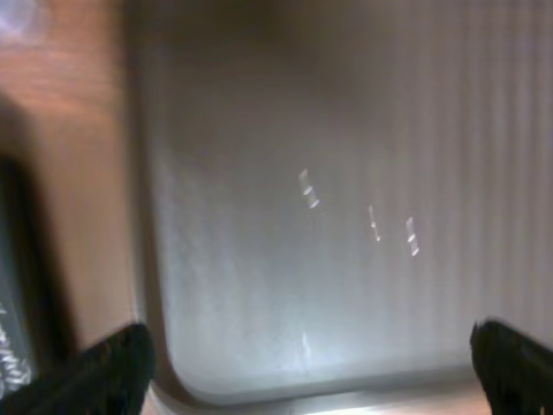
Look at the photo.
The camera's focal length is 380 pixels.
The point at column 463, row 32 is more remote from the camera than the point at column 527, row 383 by 15.8 centimeters.
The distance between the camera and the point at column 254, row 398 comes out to 25.0 centimeters.
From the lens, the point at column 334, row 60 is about 22.2 centimeters away.
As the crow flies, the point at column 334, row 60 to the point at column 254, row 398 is 22.3 centimeters.
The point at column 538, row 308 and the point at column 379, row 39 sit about 22.1 centimeters from each other.
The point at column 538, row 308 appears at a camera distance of 25.5 centimeters.
